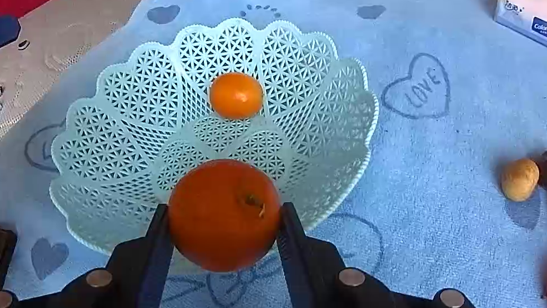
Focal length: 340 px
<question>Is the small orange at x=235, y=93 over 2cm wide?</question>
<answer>yes</answer>
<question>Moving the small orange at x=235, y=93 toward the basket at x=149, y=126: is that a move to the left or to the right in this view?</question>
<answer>left</answer>
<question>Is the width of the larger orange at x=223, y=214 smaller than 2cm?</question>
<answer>no</answer>
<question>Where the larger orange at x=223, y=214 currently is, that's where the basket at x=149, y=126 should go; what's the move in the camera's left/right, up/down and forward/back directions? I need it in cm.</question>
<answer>6.3cm right; 2.7cm down; 17.2cm back</answer>
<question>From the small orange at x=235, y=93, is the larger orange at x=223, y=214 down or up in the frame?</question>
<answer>down</answer>
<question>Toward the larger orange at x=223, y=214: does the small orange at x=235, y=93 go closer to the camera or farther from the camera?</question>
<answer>closer</answer>
